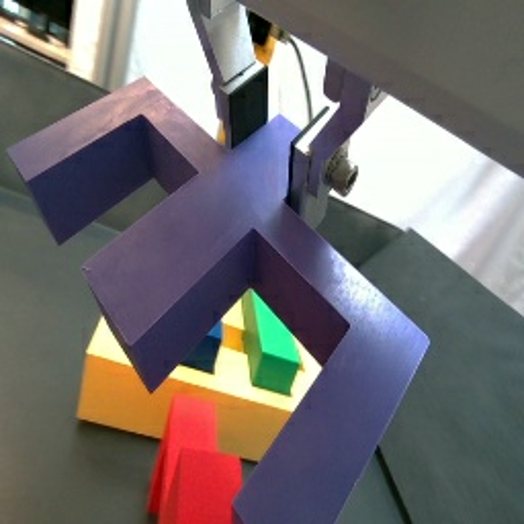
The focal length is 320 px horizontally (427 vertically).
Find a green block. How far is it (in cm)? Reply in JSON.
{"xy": [273, 357], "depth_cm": 27.4}
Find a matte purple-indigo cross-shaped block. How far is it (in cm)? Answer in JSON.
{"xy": [224, 228], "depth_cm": 15.7}
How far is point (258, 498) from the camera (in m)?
0.103
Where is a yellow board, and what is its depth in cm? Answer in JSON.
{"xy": [250, 418], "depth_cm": 27.2}
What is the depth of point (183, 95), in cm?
57.5
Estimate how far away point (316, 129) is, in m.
0.153
